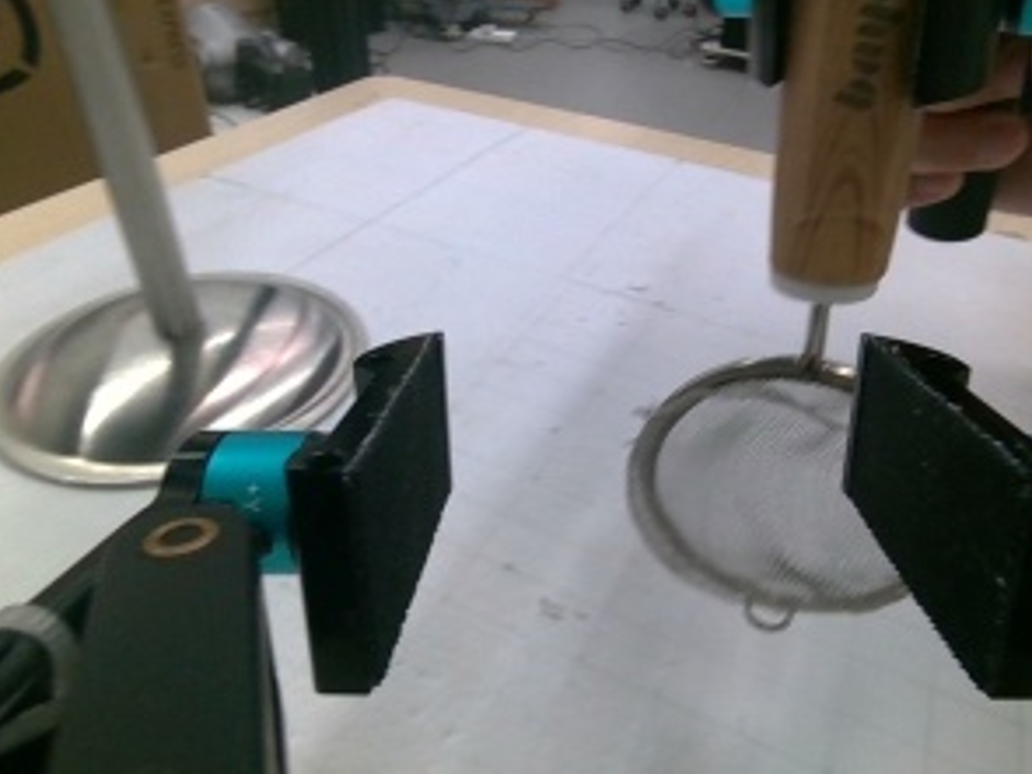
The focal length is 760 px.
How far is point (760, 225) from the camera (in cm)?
47.4
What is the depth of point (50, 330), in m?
0.33
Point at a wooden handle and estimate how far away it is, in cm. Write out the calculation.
Location: (848, 131)
Endpoints: (780, 109), (913, 121)
Apparent span = √((913 − 780)² + (121 − 109)²) = 134 px
Physical span ≈ 2.0 cm
Depth = focal length × physical span ÷ apparent span = 760 × 2.0 ÷ 134 = 11.3 cm
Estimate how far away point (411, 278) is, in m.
0.40
